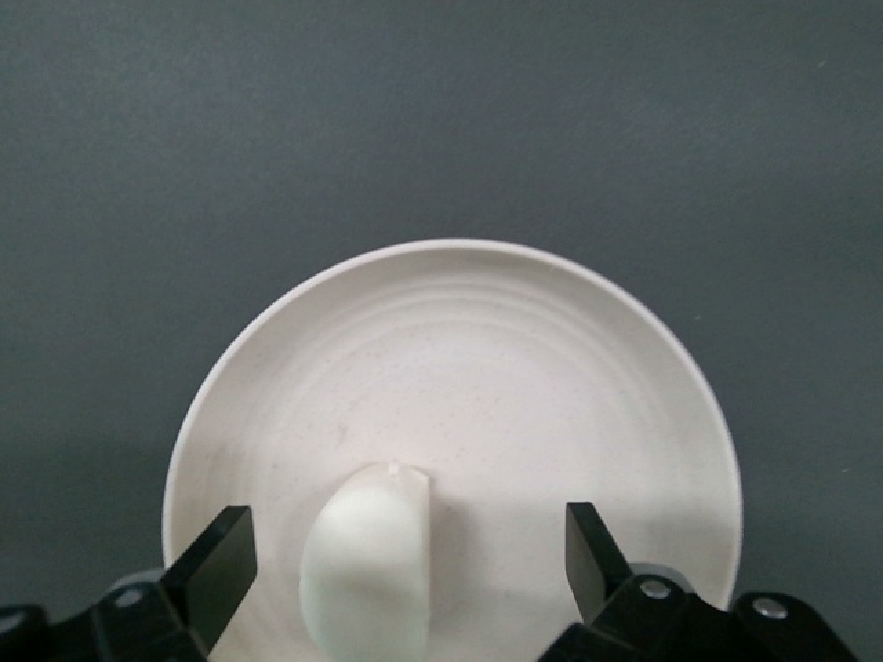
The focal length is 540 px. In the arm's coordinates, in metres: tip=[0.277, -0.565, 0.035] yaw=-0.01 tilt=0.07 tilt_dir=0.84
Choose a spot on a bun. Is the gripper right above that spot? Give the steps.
Bun: pixel (370, 559)
Spot straight below the gripper: (412, 529)
Offset right in the image ≈ -0.013 m
Offset up in the image ≈ -0.006 m
Image right, in the arm's axes = (cos(yaw), sin(yaw)) = (cos(-0.01), sin(-0.01)) = (1.000, -0.010)
Image up, in the arm's axes = (-sin(yaw), cos(yaw)) = (0.010, 1.000)
Move = offset right × image right + offset up × image up = -0.013 × (1.000, -0.010) + (-0.006) × (0.010, 1.000) = (-0.013, -0.006) m
Target = tip + move = (0.277, -0.565) + (-0.013, -0.006) = (0.264, -0.571) m
Length of the move = √((-0.013)² + (-0.006)²) = 0.014 m
Lined up (within 0.02 m)? 0.014 < 0.02, so yes
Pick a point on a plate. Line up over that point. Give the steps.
Plate: pixel (553, 386)
Spot straight below the gripper: (412, 529)
Offset right in the image ≈ 0.053 m
Offset up in the image ≈ 0.042 m
Image right, in the arm's axes = (cos(yaw), sin(yaw)) = (cos(-0.01), sin(-0.01)) = (1.000, -0.010)
Image up, in the arm's axes = (-sin(yaw), cos(yaw)) = (0.010, 1.000)
Move = offset right × image right + offset up × image up = 0.053 × (1.000, -0.010) + 0.042 × (0.010, 1.000) = (0.053, 0.041) m
Target = tip + move = (0.277, -0.565) + (0.053, 0.041) = (0.330, -0.524) m
Length of the move = √(0.053² + 0.041²) = 0.067 m
Lined up already (within 0.02 m)? 0.067 ≥ 0.02, so no
